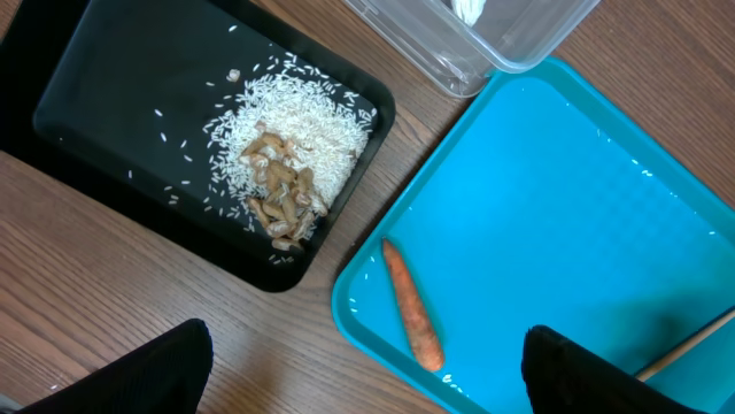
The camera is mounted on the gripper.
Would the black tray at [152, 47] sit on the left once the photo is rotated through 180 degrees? no
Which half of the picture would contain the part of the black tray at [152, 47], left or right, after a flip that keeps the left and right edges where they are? left
